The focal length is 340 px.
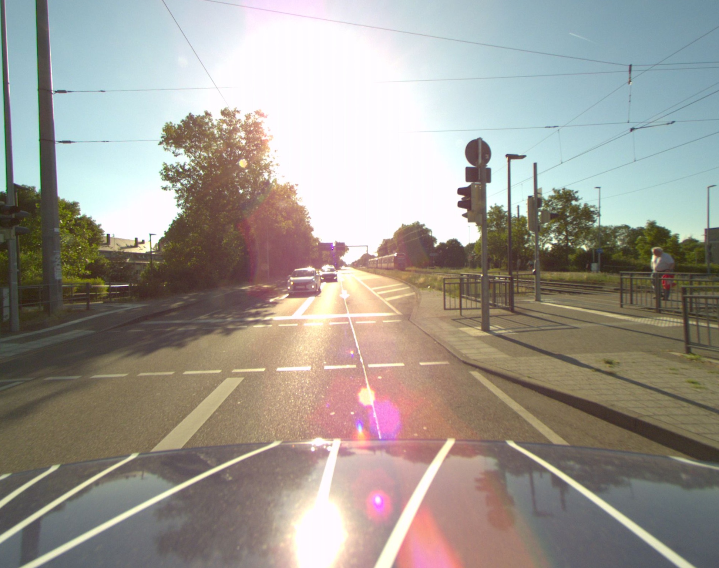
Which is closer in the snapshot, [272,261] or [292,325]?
[292,325]

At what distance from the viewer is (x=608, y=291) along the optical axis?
16.6m

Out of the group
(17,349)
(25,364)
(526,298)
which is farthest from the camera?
(526,298)

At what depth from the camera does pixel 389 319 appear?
10200 mm

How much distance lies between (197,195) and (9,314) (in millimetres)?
15875

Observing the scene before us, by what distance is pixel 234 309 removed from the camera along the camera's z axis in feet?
44.8

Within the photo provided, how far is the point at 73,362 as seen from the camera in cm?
632

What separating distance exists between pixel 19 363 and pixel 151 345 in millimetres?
2368

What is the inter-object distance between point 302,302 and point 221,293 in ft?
21.4

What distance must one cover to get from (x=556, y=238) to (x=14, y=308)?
5294 centimetres

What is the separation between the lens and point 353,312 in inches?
456

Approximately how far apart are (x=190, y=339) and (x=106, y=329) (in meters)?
3.48

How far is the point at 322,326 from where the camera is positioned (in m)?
9.32

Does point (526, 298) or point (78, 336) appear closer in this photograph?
point (78, 336)

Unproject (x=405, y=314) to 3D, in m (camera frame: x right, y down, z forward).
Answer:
(1.42, 0.96, 11.09)

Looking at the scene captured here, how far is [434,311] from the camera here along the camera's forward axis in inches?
418

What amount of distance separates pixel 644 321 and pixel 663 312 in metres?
2.01

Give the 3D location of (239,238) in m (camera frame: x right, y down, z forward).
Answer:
(-12.17, -4.59, 32.70)

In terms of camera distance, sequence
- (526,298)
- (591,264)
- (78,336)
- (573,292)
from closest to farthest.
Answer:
(78,336) → (526,298) → (573,292) → (591,264)

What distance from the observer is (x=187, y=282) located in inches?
759

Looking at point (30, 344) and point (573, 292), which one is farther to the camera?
point (573, 292)

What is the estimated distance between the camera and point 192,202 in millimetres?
21450

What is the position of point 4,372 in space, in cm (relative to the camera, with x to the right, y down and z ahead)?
(-662, 163, 587)
